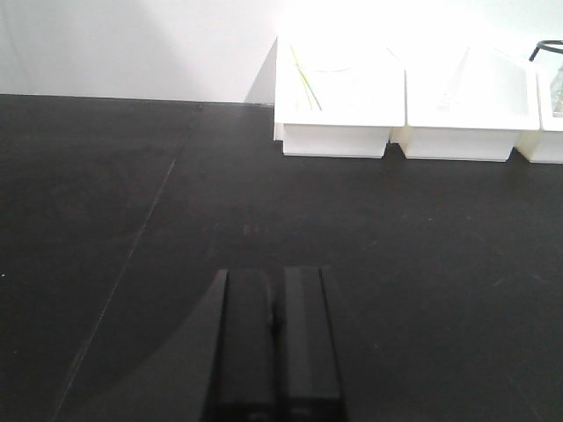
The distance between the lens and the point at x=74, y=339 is 12 inches.
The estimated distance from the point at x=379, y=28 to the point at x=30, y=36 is 22 inches.
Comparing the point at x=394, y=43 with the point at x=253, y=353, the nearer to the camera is the point at x=253, y=353.
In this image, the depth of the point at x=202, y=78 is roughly 28 inches.
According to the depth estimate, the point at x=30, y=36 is 27 inches from the camera.
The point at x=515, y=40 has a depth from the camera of 27 inches.
